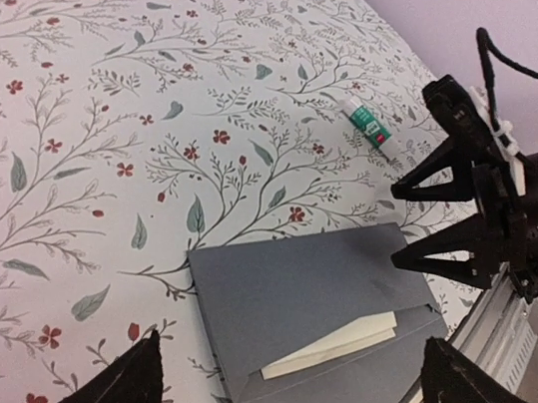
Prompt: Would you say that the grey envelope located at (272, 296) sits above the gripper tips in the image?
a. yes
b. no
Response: a.

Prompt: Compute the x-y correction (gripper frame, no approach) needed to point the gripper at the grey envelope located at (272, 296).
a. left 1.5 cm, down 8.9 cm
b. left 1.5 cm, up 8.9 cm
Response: a.

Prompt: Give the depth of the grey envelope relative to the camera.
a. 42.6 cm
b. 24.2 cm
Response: b.

